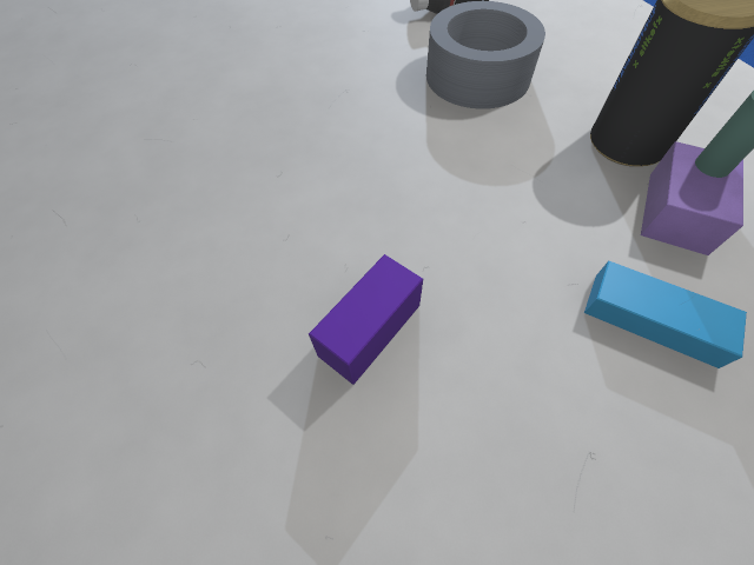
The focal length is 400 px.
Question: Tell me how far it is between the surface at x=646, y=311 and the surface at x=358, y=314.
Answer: about 7.2 inches

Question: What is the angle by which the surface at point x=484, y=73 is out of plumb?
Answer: about 0 degrees

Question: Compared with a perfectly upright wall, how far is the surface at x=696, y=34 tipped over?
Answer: about 0 degrees

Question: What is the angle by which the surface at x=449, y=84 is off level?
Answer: about 90 degrees

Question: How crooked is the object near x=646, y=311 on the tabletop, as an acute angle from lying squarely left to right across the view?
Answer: about 29 degrees

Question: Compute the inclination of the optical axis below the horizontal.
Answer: about 59 degrees

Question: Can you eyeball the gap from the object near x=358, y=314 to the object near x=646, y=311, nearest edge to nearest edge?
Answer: about 4.5 inches

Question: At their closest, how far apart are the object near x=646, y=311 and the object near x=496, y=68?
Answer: about 8.0 inches

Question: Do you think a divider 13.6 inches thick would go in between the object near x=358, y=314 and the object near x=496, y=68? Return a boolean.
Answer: false

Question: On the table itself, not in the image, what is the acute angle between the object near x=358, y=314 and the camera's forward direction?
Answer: about 41 degrees

